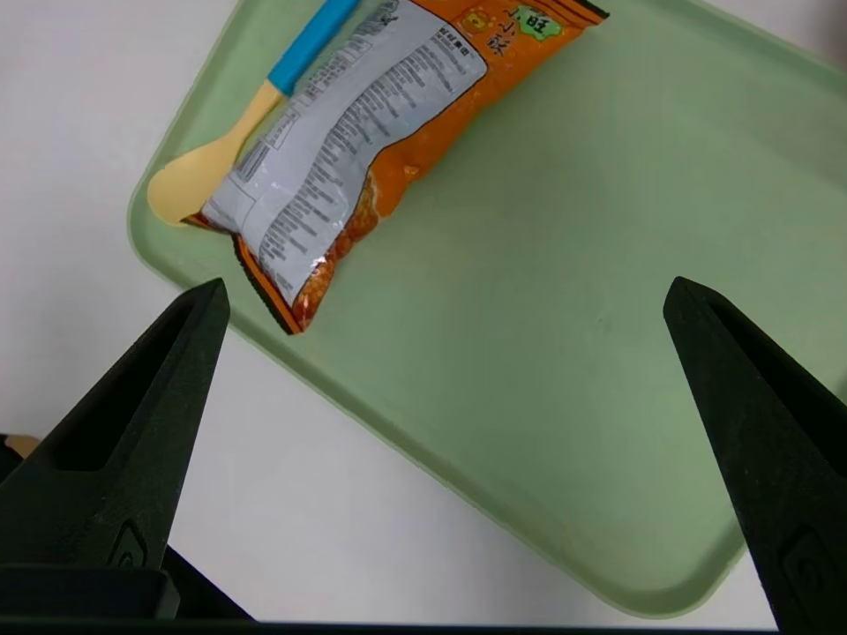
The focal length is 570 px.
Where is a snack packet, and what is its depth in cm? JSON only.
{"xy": [436, 56], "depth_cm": 25.7}
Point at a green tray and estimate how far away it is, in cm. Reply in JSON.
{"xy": [686, 155], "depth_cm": 28.0}
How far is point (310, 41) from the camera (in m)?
0.309
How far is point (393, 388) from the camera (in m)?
0.316
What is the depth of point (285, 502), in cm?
33.4
